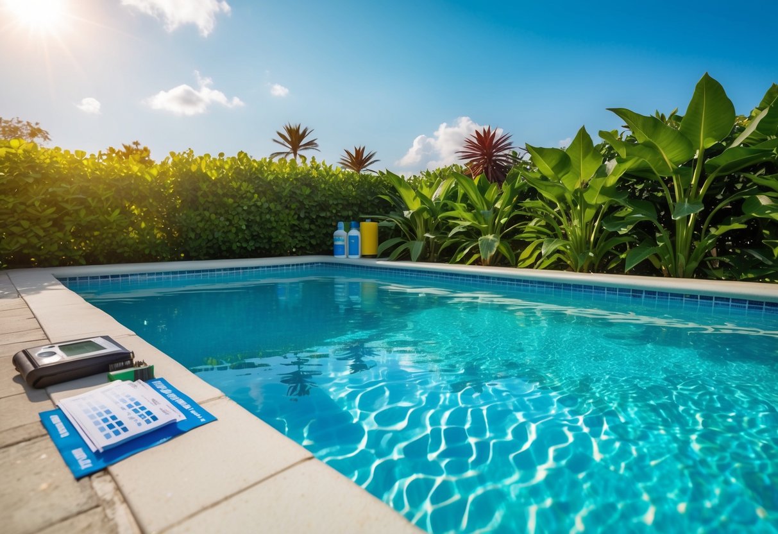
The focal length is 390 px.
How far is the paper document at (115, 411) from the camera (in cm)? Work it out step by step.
Edges: (57, 403), (184, 417)
Real size ≈ 36.1 cm
Apparent size = √((184 - 57)² + (417 - 403)²) = 128 px
Distance = focal length · real size / apparent size = 390 · 36.1 / 128 = 110.0 cm
